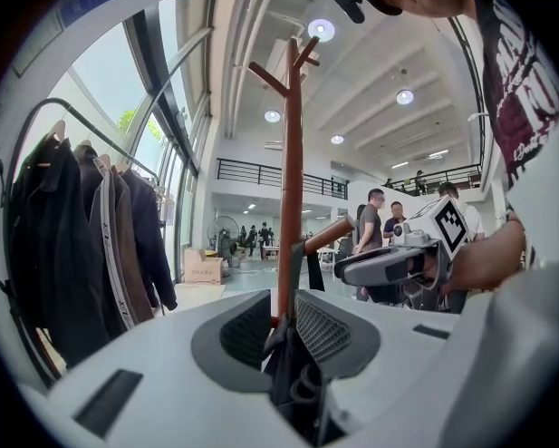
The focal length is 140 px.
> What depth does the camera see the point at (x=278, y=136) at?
5.02 m.
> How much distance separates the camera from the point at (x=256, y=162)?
4.88 m.
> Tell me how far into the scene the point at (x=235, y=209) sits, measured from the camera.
5.33 m.
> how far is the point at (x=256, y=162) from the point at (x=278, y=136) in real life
1.50 m.
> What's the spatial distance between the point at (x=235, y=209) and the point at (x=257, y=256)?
2.05 m.
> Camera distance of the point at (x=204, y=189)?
3.33 m.
